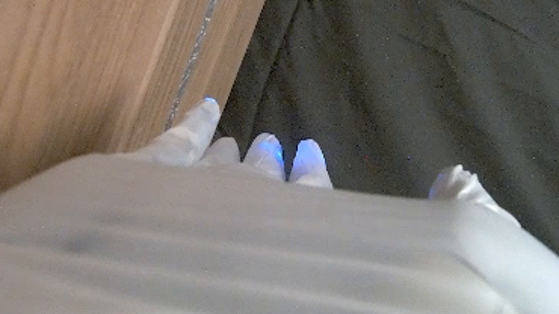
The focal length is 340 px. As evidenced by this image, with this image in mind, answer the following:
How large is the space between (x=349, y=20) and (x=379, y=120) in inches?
6.60

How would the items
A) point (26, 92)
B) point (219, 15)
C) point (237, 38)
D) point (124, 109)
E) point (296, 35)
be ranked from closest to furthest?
point (26, 92), point (124, 109), point (219, 15), point (237, 38), point (296, 35)

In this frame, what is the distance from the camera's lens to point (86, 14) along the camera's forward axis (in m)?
0.150

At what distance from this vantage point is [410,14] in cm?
55.5

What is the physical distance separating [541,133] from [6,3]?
738 mm

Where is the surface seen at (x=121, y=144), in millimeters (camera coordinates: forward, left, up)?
(241, 112, 9)

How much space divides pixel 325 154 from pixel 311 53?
0.537 ft

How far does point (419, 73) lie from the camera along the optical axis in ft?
1.867

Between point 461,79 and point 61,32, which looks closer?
point 61,32

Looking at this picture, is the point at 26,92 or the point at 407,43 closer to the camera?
the point at 26,92

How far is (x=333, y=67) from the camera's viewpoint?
1.857ft

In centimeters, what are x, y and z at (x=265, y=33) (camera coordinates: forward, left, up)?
(55.5, 2.4, 19.4)

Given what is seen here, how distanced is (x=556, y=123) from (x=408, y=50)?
0.975 ft

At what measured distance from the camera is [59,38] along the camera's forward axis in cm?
14.1

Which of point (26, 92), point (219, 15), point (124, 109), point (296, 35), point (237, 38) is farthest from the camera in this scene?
point (296, 35)

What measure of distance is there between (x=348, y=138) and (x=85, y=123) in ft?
1.502

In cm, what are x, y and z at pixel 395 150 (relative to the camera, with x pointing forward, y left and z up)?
(58.8, -20.4, 1.3)

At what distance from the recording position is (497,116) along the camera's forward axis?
58.3cm

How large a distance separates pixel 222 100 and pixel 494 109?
474 millimetres

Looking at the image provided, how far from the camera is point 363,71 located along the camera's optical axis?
22.34 inches

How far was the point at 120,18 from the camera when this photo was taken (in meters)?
0.176

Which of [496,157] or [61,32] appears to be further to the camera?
[496,157]

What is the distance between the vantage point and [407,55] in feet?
1.852
